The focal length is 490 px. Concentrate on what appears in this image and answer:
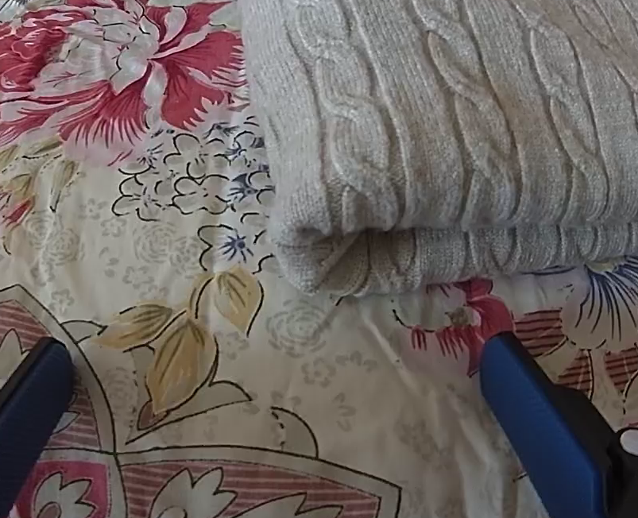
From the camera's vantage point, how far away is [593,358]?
0.367 feet

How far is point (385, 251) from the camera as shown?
0.109 m

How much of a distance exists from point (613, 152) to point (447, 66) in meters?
0.045

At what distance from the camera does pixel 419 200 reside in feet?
0.309

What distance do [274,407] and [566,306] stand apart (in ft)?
0.262

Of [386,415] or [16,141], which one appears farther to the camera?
[16,141]

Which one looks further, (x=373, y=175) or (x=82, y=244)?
(x=82, y=244)

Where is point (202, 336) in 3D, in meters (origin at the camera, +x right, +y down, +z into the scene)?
(-0.026, 0.018, 0.109)

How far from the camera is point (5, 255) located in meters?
0.115

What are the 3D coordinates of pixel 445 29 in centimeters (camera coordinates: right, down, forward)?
(3.1, -5.3, 10.3)

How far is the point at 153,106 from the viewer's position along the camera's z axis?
0.149 metres

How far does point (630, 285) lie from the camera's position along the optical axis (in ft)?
0.406

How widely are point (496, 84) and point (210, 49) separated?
112mm

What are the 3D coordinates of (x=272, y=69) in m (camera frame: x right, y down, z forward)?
(-0.011, -0.044, 0.108)

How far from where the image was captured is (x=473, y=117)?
0.095 metres

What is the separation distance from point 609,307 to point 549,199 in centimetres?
4.6

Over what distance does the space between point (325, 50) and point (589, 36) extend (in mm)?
75

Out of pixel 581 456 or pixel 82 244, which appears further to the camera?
pixel 82 244

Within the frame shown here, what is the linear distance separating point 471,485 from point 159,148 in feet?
0.408

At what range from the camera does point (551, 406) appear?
8.3cm

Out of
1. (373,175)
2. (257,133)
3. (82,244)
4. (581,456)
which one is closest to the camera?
(581,456)

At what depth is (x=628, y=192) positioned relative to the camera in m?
0.101

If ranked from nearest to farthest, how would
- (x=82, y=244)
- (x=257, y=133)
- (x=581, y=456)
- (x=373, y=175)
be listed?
(x=581, y=456), (x=373, y=175), (x=82, y=244), (x=257, y=133)
